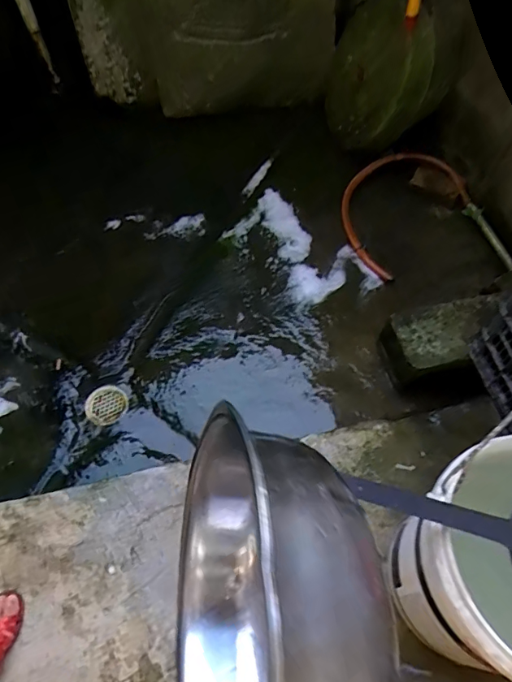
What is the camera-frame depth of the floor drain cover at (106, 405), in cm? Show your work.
Edges: (84, 405), (128, 405)
True span across the view ≈ 12.3 cm
Apparent span = 128 − 84 = 44 px
Focal length ≈ 480 px
Distance = focal length × true span ÷ apparent span = 480 × 12.3 ÷ 44 = 134.2 cm
